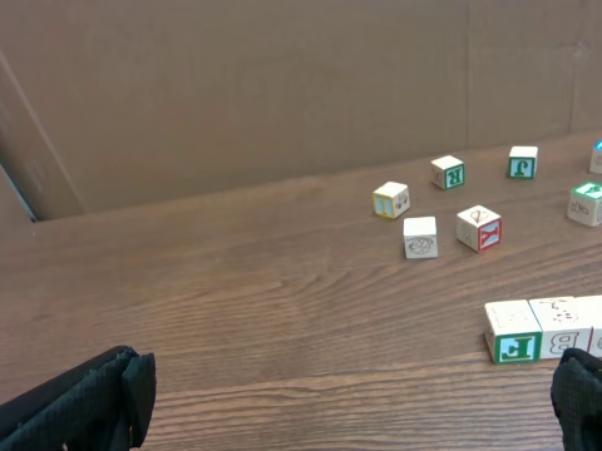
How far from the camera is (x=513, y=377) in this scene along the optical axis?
257 mm

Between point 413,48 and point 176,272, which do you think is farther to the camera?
point 413,48

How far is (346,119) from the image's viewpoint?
587mm

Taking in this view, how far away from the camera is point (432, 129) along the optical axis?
0.579 meters

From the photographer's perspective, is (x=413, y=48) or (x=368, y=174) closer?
(x=413, y=48)

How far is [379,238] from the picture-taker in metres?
0.435

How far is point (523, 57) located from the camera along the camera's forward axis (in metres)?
0.515

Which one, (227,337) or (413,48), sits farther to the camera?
(413,48)

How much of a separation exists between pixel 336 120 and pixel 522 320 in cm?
40.6

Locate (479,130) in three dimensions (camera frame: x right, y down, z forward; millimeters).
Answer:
(260, -138, 571)

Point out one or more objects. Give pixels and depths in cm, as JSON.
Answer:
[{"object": "cardboard wall", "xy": [248, 88], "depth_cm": 58.3}]

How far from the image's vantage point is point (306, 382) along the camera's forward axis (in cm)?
29.6

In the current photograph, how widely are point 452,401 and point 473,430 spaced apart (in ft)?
0.073

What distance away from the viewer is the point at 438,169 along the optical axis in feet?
1.607

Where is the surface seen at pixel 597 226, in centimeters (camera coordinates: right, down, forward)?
(28.7, 0.1, 36.8)

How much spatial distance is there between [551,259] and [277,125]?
407 millimetres

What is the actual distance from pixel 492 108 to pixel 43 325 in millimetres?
609

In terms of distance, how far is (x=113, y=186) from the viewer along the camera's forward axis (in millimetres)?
696
